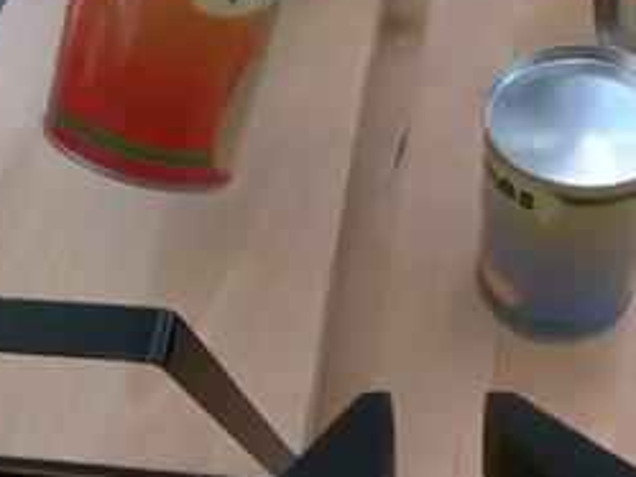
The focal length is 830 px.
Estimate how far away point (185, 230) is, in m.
0.334
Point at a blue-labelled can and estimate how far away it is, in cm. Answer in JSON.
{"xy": [583, 108], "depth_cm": 28.2}
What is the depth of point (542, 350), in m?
0.341
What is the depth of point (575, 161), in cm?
26.9
